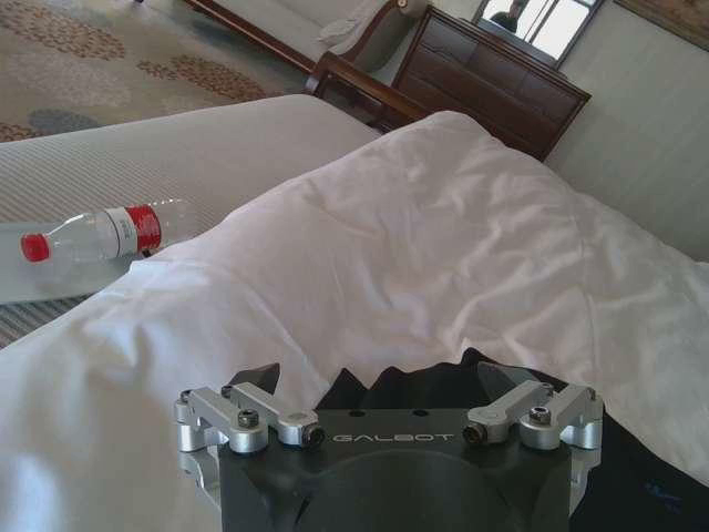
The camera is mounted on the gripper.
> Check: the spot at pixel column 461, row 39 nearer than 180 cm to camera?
nope
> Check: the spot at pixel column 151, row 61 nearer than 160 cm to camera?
nope
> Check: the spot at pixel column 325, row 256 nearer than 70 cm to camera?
yep
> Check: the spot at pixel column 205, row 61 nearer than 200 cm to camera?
nope
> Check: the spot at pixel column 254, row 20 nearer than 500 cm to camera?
yep
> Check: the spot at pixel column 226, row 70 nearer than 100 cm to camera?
nope
